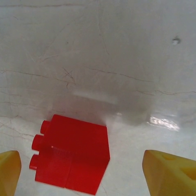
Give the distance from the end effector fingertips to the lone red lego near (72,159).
Close to 7 millimeters.
